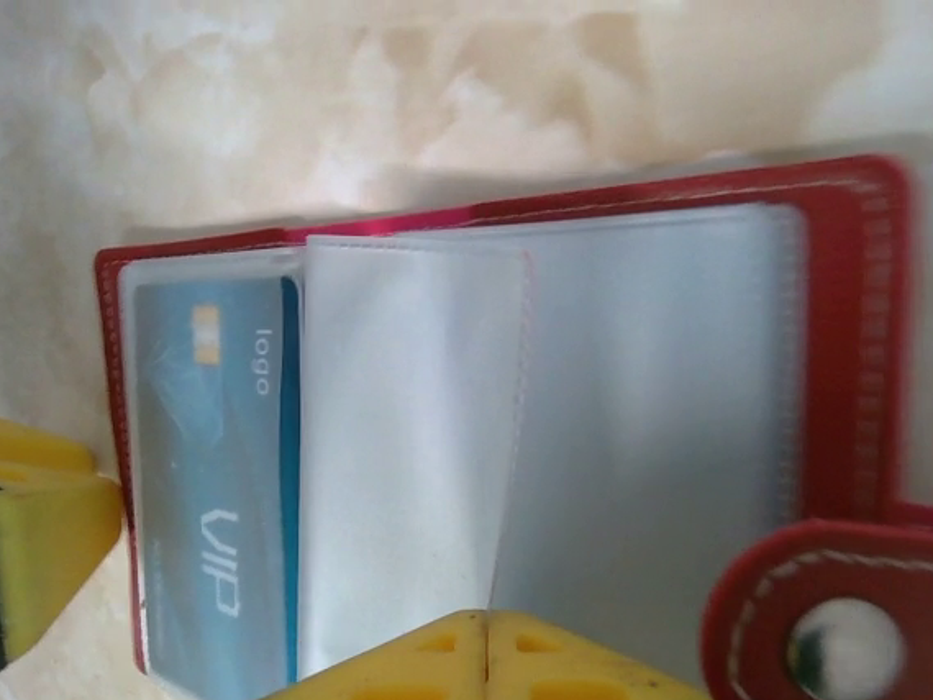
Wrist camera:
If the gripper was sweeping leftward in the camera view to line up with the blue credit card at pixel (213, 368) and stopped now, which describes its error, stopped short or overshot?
Stopped short.
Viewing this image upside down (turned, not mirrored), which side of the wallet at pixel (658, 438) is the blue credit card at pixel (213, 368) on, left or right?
Right.
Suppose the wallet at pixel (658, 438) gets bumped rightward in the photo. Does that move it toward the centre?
No.
